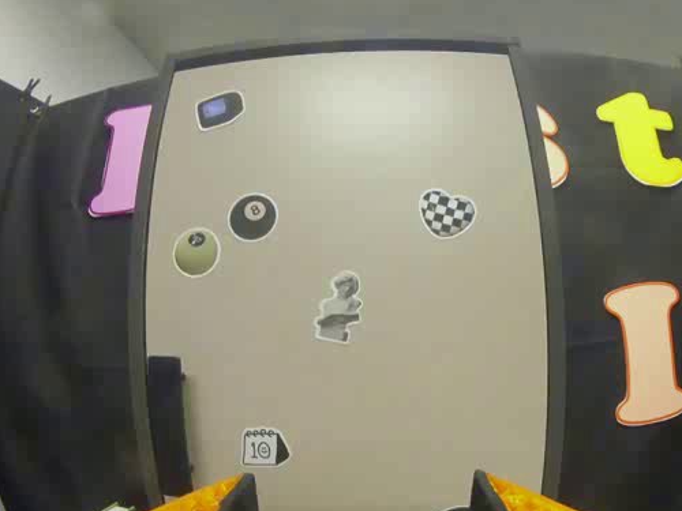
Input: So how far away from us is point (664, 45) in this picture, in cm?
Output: Point (664, 45) sits about 159.7 cm away.
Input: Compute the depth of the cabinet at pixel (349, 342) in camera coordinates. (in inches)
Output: It's 13.2 in away.
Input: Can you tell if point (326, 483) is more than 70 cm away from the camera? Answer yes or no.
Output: no
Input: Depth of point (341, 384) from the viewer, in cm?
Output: It's roughly 32.8 cm from the lens.
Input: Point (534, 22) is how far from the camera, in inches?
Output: 69.7 in.
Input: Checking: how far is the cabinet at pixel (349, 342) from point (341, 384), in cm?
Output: roughly 3.8 cm
